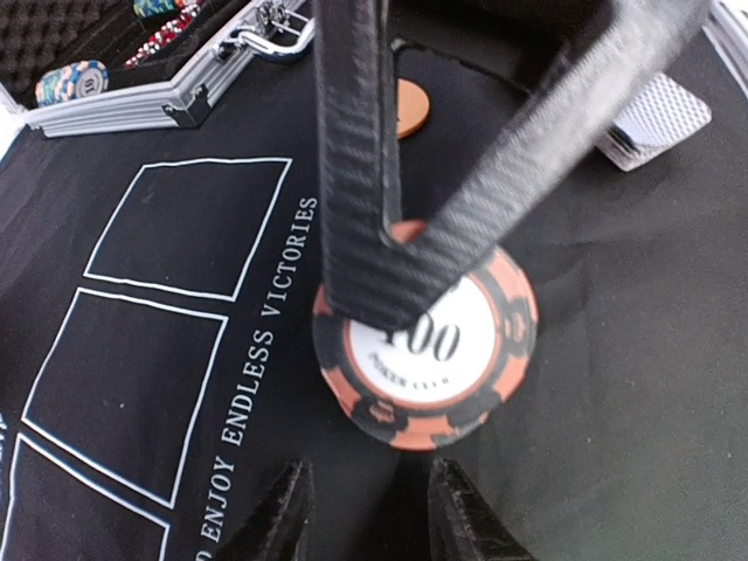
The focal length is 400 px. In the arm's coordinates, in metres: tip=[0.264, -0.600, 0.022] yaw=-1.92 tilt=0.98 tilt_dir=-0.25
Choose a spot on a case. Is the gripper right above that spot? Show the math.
Case: at (170, 92)
Going straight down, the gripper lands at: (377, 477)
Offset right in the image ~ -0.104 m
Offset up in the image ~ 0.169 m
Image right, in the arm's axes = (cos(yaw), sin(yaw)) = (cos(-1.92), sin(-1.92)) = (-0.342, -0.940)
Image up, in the arm's axes = (-sin(yaw), cos(yaw)) = (0.940, -0.342)
Move = offset right * image right + offset up * image up = -0.104 * (-0.342, -0.940) + 0.169 * (0.940, -0.342) = (0.194, 0.040) m
Target = tip + move = (0.264, -0.600) + (0.194, 0.040) = (0.458, -0.560) m
Distance to move = sqrt(0.194**2 + 0.040**2) = 0.198 m
Lined up (within 0.02 m)? 0.198 >= 0.02, so no
